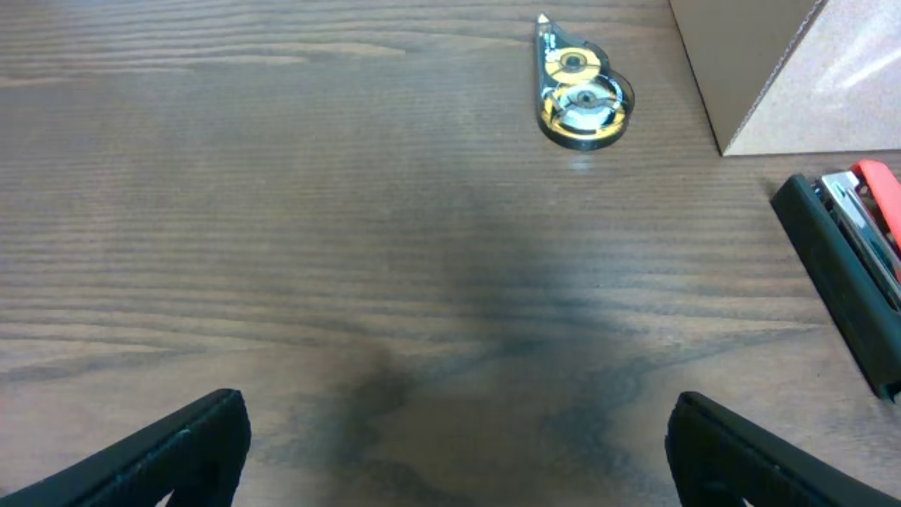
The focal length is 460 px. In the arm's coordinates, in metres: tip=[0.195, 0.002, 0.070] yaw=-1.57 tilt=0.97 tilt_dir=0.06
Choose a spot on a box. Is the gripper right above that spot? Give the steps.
Box: pixel (796, 58)
Going straight down, the gripper lands at: (469, 456)
Offset right in the picture ≈ 0.124 m
Offset up in the picture ≈ 0.129 m
Picture right, in the arm's axes = (cos(yaw), sin(yaw)) = (cos(-1.57), sin(-1.57)) = (0.001, -1.000)
Picture up, in the arm's axes = (-sin(yaw), cos(yaw)) = (1.000, 0.001)
Move = offset right · picture right + offset up · picture up = 0.124 · (0.001, -1.000) + 0.129 · (1.000, 0.001) = (0.129, -0.124) m
New position = tip + move = (0.195, 0.002) + (0.129, -0.124) = (0.324, -0.122) m
Distance to move = √(0.129² + (-0.124)²) = 0.179 m
Lined up (within 0.02 m)? 0.179 ≥ 0.02, so no
